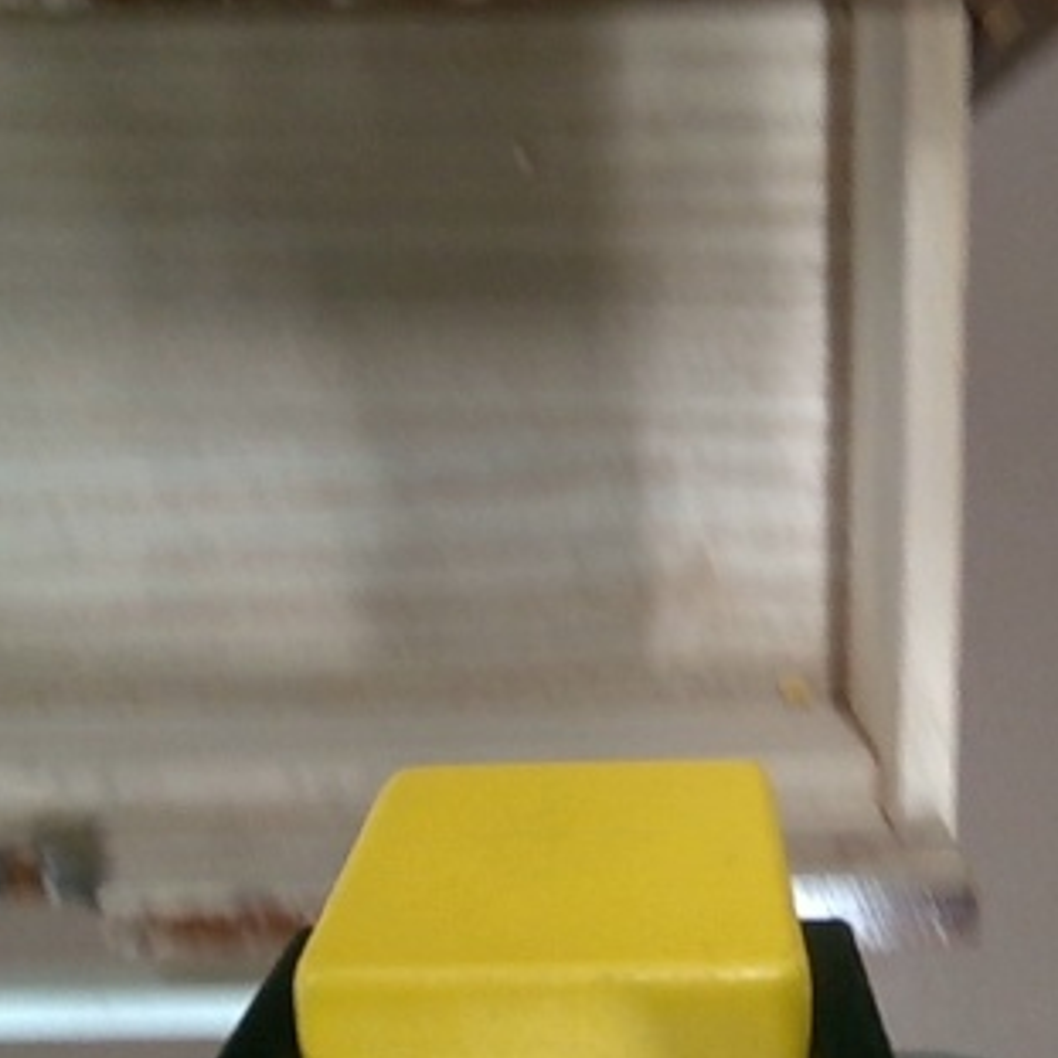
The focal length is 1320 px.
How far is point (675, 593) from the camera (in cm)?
27.4
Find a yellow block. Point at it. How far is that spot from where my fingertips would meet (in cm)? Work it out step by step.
Where the fingertips would meet: at (571, 984), depth: about 16.4 cm
Yellow block: at (556, 967), depth: about 12.4 cm
Ahead = object depth - fingertip depth = 12.4 - 16.4 = -4.0 cm
Right of the fingertips: about 0.1 cm
Down from the fingertips: about -1.6 cm
Straight-line distance = sqrt(ahead^2 + right^2 + down^2) = sqrt((-4.0)^2 + 0.1^2 + (-1.6)^2) = 4.3 cm
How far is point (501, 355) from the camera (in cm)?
26.8
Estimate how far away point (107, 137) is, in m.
0.26
